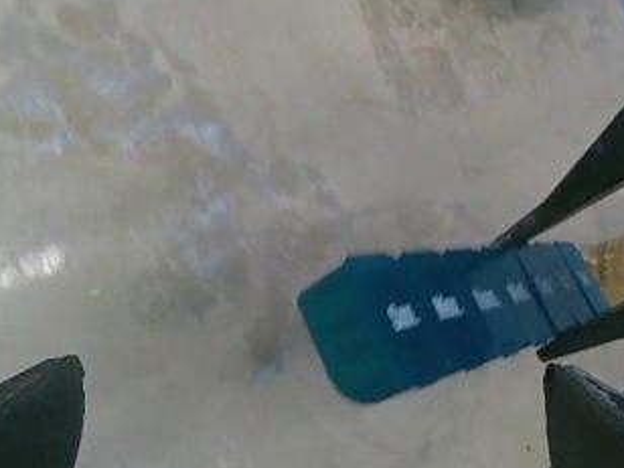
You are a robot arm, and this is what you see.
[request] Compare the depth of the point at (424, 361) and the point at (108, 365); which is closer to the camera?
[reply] The point at (424, 361)
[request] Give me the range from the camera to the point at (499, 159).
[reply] 49.2 centimetres
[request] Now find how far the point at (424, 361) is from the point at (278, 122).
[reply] 18.2 centimetres
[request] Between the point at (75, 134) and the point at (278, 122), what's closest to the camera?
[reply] The point at (75, 134)
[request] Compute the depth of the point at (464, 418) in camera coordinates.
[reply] 39.4 centimetres
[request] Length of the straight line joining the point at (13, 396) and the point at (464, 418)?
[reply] 30.8 centimetres
